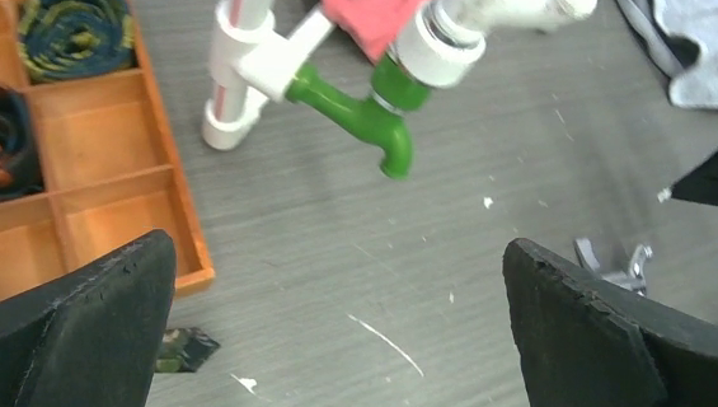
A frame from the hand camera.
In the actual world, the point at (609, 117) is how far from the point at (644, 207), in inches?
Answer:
Roughly 4.4in.
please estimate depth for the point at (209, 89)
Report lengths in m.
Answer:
Roughly 0.487m.
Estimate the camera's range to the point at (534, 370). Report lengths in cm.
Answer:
Roughly 12.7cm.
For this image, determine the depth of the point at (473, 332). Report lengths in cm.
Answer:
Roughly 49.4cm.
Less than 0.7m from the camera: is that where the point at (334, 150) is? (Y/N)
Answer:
Y.
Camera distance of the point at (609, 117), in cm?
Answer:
Roughly 63.8cm.
